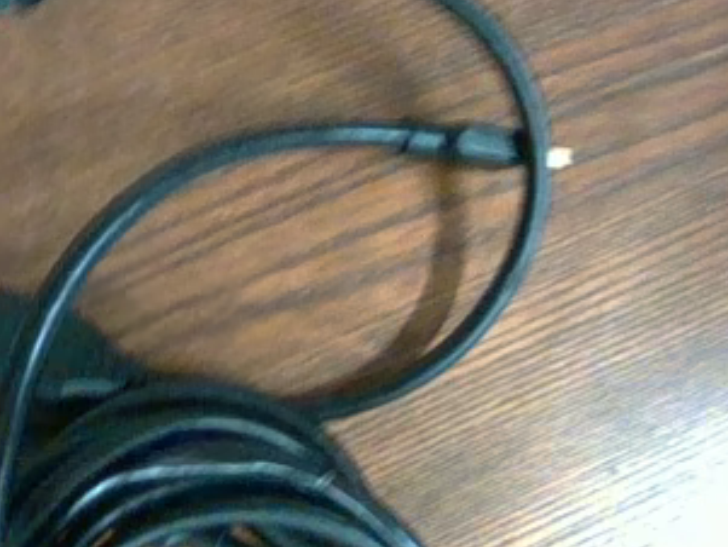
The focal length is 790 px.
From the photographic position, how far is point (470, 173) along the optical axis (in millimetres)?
188

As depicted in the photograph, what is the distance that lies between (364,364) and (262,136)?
2.22 inches

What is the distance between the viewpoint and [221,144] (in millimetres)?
177

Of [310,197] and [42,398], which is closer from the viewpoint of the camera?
[42,398]

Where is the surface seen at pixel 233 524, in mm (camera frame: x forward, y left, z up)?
(150, 26, -49)

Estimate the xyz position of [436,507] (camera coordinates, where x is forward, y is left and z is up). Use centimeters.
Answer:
(17.7, -1.6, -5.3)

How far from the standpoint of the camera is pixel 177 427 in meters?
0.155

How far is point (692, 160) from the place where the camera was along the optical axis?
0.647 ft

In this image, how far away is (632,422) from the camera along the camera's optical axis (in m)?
0.187

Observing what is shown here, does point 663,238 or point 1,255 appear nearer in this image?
point 1,255

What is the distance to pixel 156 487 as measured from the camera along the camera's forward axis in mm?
150

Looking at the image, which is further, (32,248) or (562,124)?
(562,124)

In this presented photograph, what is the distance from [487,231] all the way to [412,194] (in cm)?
2.0

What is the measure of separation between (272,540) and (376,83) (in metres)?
0.105

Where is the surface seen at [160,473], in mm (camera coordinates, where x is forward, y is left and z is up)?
(150, 40, -39)

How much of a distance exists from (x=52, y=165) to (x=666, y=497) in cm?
16.1

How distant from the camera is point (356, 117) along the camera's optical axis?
7.28 inches

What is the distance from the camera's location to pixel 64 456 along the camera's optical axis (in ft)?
0.499

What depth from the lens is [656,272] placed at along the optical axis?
0.631 feet

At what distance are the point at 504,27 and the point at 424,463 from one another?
0.344ft

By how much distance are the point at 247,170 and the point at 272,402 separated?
0.175 ft
